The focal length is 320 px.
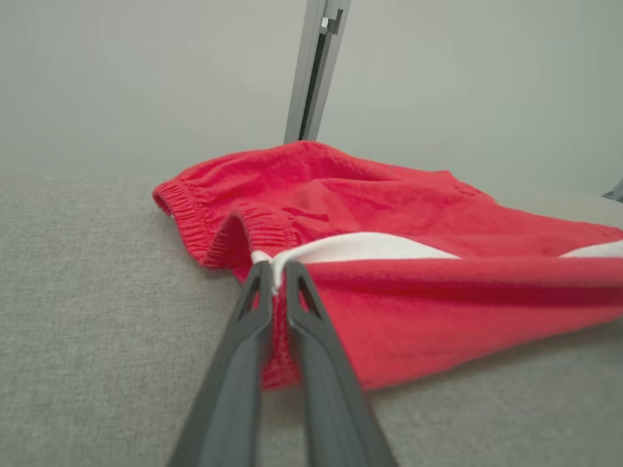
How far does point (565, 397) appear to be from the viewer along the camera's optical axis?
16.4 centimetres

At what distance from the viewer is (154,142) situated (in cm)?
55.5

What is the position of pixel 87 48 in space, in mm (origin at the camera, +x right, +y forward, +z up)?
(-328, 444, 272)

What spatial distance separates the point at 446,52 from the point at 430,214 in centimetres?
49.9

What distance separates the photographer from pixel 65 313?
141mm

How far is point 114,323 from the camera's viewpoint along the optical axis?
0.14 metres

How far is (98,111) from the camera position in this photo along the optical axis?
0.50 meters

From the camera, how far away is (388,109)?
644 millimetres

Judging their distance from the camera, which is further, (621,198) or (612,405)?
(621,198)

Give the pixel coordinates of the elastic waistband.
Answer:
(226, 227)

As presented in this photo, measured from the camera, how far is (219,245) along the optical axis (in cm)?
17.2

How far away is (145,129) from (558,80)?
2.733 ft

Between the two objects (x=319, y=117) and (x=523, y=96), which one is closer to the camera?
(x=319, y=117)

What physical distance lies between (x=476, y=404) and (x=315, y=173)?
0.19 m

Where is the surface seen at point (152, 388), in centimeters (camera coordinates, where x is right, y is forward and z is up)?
(-6.5, 12.3, -6.4)

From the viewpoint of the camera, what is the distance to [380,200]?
0.780 feet

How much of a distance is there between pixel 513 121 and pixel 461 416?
77.7 cm

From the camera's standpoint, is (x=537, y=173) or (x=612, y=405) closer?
(x=612, y=405)
